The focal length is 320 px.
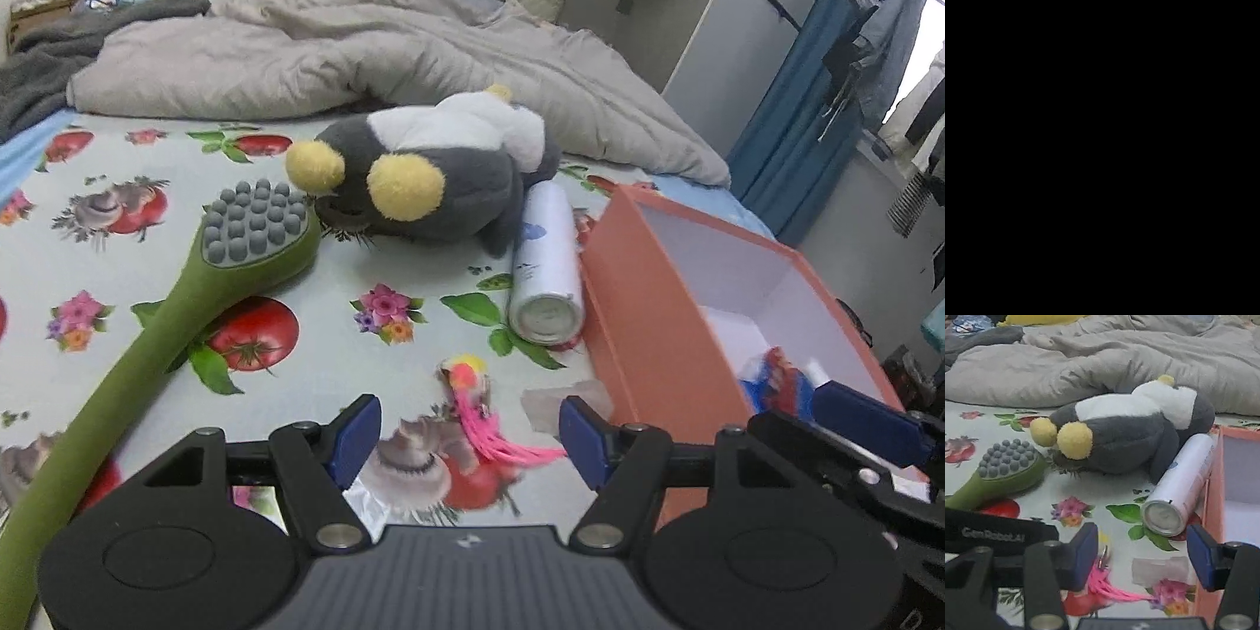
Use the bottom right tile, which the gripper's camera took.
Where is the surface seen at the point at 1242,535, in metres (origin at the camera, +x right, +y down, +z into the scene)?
(0.184, 0.087, 0.397)

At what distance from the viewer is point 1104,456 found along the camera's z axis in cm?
42.8

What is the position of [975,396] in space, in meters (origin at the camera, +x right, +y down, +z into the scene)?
(-0.304, -0.173, 0.710)

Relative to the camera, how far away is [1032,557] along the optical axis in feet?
0.290

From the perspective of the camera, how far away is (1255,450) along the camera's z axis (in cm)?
40.0

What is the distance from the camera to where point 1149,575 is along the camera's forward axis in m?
0.356

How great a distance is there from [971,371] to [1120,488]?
0.540 m

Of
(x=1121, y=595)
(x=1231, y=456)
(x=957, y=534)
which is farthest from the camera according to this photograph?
(x=1231, y=456)

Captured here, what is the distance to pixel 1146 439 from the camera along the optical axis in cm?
45.0

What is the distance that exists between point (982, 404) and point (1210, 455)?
53.0cm

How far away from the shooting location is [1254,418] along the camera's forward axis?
68.5cm

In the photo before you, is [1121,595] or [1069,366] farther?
[1069,366]

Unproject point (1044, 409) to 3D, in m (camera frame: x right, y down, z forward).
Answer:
(-0.131, -0.139, 0.706)

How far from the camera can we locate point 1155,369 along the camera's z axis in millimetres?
673

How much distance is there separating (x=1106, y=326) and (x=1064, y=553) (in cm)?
100.6

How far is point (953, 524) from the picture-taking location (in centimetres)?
13.0

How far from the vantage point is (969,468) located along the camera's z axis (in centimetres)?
52.1

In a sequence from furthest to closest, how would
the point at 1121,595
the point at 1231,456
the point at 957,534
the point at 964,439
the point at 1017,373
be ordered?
1. the point at 1017,373
2. the point at 964,439
3. the point at 1231,456
4. the point at 1121,595
5. the point at 957,534

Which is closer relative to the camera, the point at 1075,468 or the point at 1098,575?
the point at 1098,575

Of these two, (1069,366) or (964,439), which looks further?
(1069,366)

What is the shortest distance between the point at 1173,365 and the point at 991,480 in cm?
48.1

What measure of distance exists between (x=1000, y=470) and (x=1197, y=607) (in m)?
0.315

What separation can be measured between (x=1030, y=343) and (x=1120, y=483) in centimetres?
68.7
